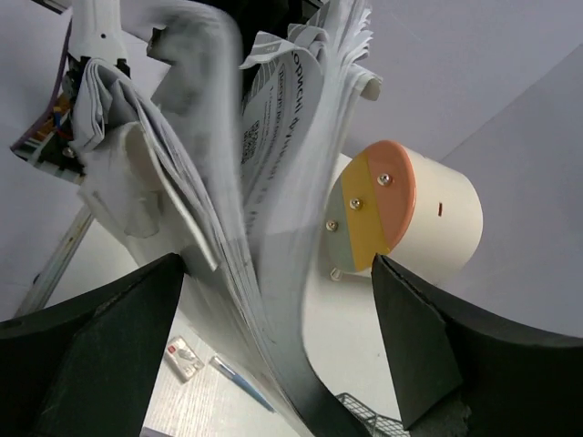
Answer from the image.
The point at 81,279 is at a depth of 48.2 cm.
The camera sees the point at 529,78 at a depth of 78.9 cm.
The Euclidean distance from the point at 471,147 to the point at 501,140 measures 8.4 cm.
Of the point at 223,15 and the point at 349,181, the one in front from the camera's view is the point at 223,15.
The distance between the lens and the point at 352,279 is 72.5 cm.
The estimated depth of the point at 501,140 from the camera is 82.6 cm.
